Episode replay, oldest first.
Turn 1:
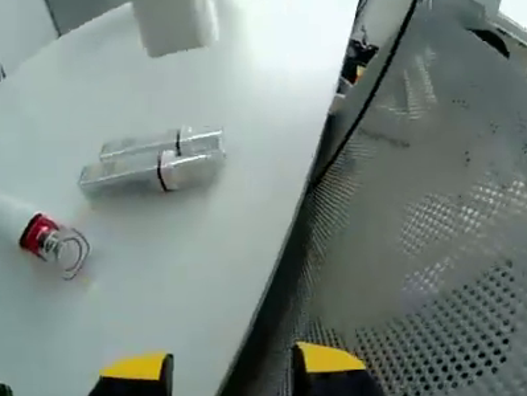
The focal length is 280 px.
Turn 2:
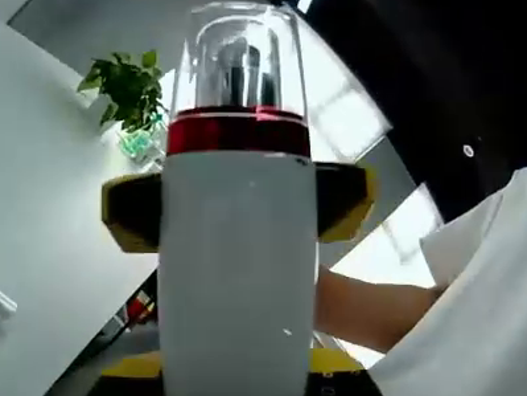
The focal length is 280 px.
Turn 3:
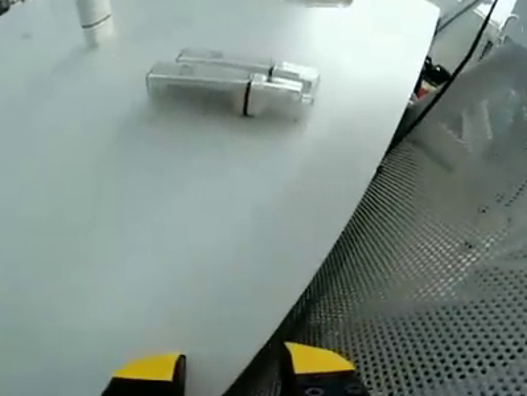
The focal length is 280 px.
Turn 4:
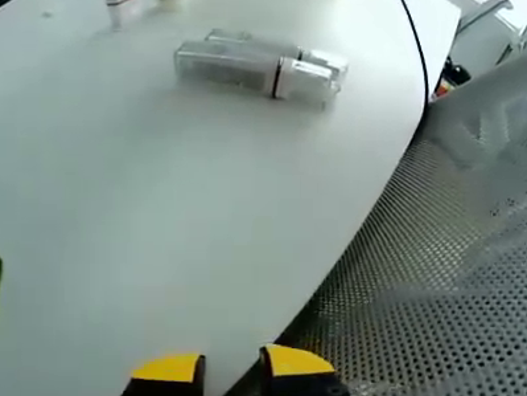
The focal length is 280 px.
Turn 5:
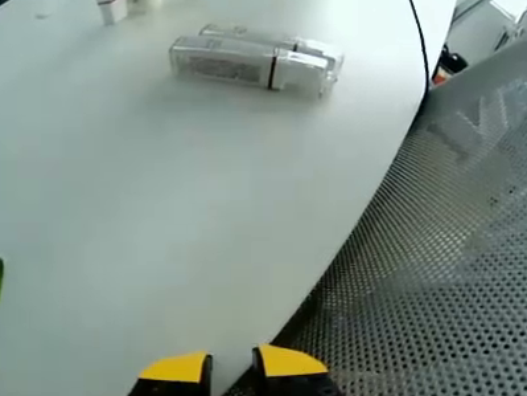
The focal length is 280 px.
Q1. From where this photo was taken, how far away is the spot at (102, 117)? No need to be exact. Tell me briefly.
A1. 18 cm, roughly.

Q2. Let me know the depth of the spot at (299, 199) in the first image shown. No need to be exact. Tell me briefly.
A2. Somewhere near 23 cm.

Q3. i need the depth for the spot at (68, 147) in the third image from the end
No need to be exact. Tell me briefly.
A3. Approximately 18 cm.

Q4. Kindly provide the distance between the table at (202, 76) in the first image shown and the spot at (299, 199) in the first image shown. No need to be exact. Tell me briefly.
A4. It comes to 26 cm.

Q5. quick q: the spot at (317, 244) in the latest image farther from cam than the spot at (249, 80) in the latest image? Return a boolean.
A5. False

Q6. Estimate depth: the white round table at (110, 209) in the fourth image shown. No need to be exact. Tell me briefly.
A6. Its depth is about 15 cm.

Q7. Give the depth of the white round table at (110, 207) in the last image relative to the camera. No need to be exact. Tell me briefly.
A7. About 15 cm.

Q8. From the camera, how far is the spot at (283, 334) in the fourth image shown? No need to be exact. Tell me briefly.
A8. 13 cm.

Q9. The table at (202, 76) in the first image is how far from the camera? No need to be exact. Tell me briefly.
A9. 37 cm from the camera.

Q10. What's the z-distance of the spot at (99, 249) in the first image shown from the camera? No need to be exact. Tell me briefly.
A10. 20 cm or so.

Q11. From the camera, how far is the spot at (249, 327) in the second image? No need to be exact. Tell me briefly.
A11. The spot at (249, 327) in the second image sits about 6 cm away.

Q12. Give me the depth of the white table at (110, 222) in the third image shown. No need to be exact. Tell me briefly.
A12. Depth: 15 cm.

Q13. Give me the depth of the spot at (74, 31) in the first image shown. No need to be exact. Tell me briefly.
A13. That's 86 cm.

